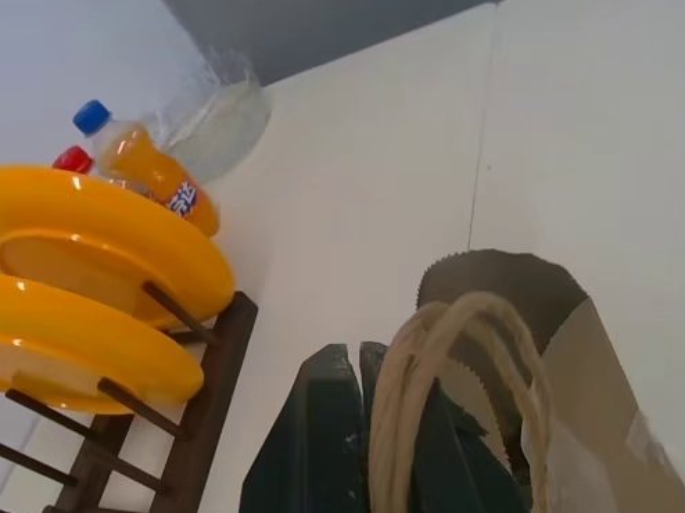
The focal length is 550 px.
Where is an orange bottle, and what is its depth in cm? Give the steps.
Pixel: (122, 149)
Endpoints: (81, 108), (208, 235)
Span in pixels = sqrt((208 - 81)**2 + (235 - 108)**2) = 180 px
Real span ~ 14.9 cm
Distance = focal length * real span / span in pixels = 550 * 14.9 / 180 = 45.5 cm
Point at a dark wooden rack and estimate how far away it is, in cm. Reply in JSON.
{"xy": [193, 440], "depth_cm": 36.0}
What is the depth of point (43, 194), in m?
0.292
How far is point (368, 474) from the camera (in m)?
0.061
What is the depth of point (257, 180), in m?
0.537
